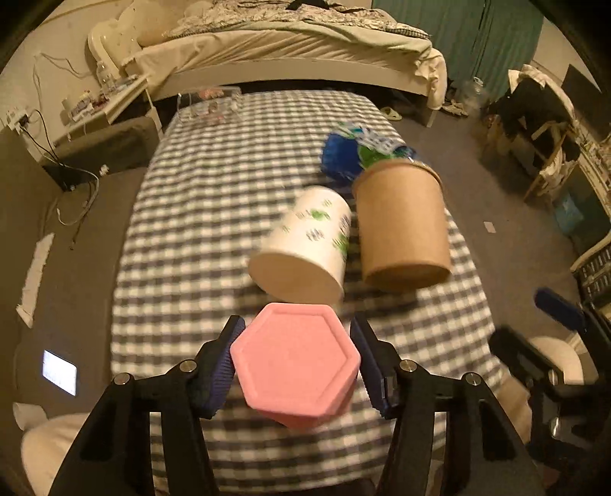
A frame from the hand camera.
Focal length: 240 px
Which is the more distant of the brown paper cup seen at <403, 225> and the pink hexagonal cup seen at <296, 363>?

The brown paper cup

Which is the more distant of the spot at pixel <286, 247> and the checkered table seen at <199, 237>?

The checkered table seen at <199, 237>

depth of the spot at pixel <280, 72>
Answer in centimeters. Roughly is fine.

97 cm

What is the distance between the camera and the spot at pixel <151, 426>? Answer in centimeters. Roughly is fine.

14 cm

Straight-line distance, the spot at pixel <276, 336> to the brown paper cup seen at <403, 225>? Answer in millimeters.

117 mm

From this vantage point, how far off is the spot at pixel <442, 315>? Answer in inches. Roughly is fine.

8 in

